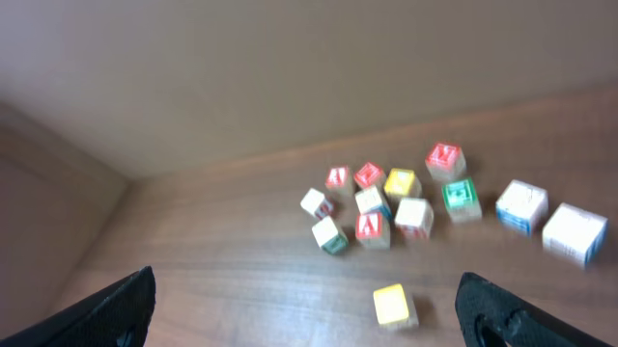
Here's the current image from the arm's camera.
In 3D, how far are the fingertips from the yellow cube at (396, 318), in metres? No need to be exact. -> ~0.23 m
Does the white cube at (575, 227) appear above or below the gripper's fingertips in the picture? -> above
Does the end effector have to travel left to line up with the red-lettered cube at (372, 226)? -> nope
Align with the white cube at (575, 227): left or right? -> right
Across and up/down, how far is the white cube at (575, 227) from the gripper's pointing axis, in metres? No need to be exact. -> 0.22 m right / 0.07 m down
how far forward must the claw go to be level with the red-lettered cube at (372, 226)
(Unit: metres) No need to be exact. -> ~0.23 m
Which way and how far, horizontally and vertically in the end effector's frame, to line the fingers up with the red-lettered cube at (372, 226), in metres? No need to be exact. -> 0.07 m right / 0.13 m down
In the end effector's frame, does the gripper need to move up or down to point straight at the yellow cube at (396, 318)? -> down
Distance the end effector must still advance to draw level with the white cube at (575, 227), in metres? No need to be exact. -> ~0.14 m
